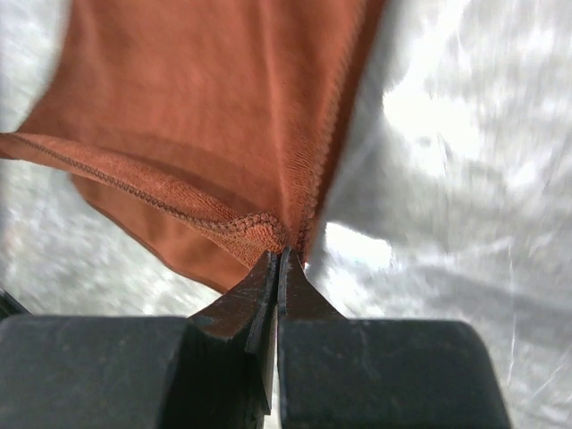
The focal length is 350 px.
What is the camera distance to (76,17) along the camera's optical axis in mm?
306

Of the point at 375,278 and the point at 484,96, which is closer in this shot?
the point at 484,96

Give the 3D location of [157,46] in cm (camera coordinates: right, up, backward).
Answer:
(-9.8, 12.0, -25.2)

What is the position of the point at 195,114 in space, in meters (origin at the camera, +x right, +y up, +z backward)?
(-0.065, 0.065, -0.232)

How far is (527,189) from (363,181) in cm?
7.7

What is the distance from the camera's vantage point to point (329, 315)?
0.079m

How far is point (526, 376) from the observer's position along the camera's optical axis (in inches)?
6.47

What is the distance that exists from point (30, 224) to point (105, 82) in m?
0.233

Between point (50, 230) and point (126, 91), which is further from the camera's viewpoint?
point (50, 230)

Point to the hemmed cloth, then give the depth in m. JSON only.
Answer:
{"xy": [206, 98], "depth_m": 0.226}

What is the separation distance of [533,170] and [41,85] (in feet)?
1.442

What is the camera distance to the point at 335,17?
179 millimetres

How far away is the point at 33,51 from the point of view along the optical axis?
0.363 meters

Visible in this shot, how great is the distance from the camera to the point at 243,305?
86 millimetres

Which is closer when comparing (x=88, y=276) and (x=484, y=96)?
(x=484, y=96)

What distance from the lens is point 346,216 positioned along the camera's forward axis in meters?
0.202

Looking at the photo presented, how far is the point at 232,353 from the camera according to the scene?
0.045 metres

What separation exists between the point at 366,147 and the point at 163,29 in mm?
172
